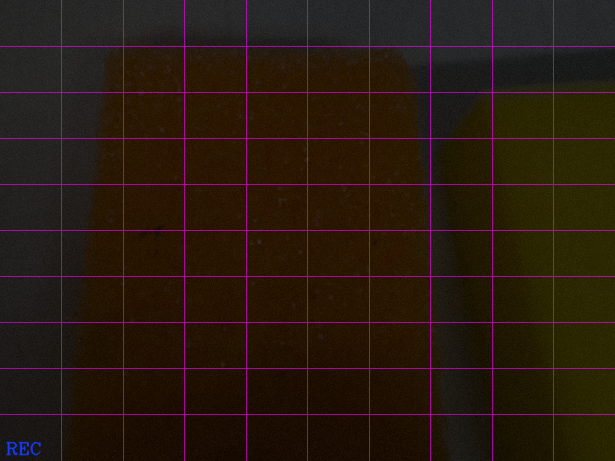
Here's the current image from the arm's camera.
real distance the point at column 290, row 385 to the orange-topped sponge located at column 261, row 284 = 1.7 cm
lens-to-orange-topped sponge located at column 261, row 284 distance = 8.6 cm
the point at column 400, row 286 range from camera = 9.0 cm
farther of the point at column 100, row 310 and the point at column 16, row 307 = the point at column 16, row 307
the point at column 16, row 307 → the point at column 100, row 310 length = 3.7 cm
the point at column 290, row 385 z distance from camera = 8.3 cm
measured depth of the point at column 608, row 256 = 9.5 cm
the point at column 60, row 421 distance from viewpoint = 9.9 cm
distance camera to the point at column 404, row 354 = 8.7 cm
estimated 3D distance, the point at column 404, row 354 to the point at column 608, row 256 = 4.2 cm
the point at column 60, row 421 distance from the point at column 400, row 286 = 7.6 cm
